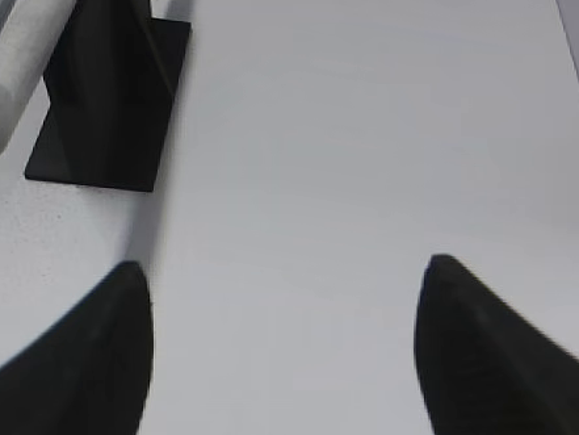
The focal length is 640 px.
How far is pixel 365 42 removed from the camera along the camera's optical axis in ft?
1.602

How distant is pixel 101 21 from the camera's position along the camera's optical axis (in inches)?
13.40

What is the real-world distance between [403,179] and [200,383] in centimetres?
18.4

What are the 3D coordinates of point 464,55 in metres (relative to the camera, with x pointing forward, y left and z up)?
(0.492, -0.135, 0.125)

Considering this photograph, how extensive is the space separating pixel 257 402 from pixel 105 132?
0.585ft

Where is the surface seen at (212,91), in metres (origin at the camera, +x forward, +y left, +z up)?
(0.447, 0.054, 0.088)

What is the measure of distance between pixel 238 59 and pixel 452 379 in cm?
39.4

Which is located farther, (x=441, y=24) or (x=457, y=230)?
(x=441, y=24)

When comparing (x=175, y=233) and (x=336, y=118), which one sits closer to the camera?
(x=175, y=233)

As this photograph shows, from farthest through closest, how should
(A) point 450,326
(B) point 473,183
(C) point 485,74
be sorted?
1. (C) point 485,74
2. (B) point 473,183
3. (A) point 450,326

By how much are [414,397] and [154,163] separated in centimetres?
20.7

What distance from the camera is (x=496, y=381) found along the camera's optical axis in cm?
8.6

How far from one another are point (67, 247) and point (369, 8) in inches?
11.79

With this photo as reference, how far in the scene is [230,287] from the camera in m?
0.371

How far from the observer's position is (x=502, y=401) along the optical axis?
0.084m

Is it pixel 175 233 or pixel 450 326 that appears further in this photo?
pixel 175 233

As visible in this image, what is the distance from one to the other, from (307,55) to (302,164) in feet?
0.333

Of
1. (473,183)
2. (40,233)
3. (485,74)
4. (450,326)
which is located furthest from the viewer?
(485,74)

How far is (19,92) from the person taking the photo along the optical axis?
0.816 ft

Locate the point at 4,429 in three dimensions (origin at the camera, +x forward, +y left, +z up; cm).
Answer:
(7.1, 3.0, -2.2)

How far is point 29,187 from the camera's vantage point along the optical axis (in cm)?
39.2

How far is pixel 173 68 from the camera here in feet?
1.481

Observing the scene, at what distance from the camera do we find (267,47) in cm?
47.5
